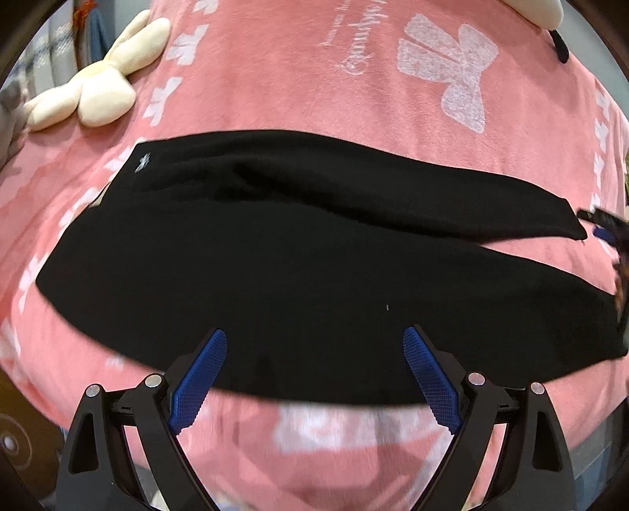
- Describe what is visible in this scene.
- A black garment that looks like a pair of pants is spread out on a pink blanket with white designs. Parts of plush toys show near the top of the view, and another dark gripper reaches in from the right. Two dark gripper fingers with blue pads are in the foreground.
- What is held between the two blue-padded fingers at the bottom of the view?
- Nothing is held between them; the fingers are open.
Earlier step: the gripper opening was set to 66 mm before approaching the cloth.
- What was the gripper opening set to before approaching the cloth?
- The gripper opening was set to 66 mm.
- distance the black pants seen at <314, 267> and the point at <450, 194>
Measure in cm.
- 19.5 centimeters.
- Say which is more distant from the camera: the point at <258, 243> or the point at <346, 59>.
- The point at <346, 59>.
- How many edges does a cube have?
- A cube has 12 edges.
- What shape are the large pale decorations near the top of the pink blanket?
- Bows
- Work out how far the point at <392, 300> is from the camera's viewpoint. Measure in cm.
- 19.2 centimeters.
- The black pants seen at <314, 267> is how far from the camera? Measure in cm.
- 19.9 centimeters.
